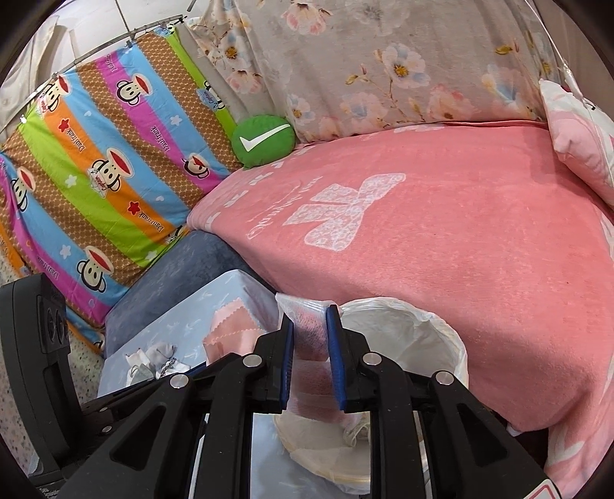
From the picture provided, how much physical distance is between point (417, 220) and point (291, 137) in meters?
1.008

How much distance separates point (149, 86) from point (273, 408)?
4.512 ft

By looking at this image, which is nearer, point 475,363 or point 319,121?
point 475,363

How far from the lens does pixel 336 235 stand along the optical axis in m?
0.436

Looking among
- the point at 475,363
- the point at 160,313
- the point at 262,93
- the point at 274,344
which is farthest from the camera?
the point at 262,93

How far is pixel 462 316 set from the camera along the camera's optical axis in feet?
0.760

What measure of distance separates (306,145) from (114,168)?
0.977 meters

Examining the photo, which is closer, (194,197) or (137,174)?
(137,174)

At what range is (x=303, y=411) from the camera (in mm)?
111

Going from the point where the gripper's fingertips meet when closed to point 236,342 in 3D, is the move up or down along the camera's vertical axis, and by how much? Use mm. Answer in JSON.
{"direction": "down", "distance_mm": 26}

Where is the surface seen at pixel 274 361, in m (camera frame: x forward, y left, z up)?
(0.082, 0.013, -0.038)

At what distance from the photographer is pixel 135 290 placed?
885 mm

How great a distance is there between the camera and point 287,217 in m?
0.584

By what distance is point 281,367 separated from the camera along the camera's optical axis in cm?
7.9

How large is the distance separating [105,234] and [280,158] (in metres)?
0.962

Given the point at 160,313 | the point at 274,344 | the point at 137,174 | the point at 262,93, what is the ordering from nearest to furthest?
the point at 274,344, the point at 160,313, the point at 137,174, the point at 262,93

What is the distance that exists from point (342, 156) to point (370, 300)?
1.952 ft

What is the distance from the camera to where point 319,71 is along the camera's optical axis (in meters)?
0.738

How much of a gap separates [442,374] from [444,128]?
810 millimetres

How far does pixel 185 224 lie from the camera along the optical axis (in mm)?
1122

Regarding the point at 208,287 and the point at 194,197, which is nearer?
the point at 208,287

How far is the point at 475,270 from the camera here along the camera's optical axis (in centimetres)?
25.4

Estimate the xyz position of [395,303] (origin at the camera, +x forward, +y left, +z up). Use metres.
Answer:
(0.303, -0.117, -0.060)

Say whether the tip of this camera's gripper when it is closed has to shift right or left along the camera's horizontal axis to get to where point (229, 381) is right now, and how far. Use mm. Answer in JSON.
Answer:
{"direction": "left", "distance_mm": 27}

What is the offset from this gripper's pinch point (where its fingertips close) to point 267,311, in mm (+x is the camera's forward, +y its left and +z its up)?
(396, 95, -83)

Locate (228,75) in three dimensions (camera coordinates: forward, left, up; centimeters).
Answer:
(92.5, 42.4, 96.0)

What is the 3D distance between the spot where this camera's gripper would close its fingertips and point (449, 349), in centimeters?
21.2
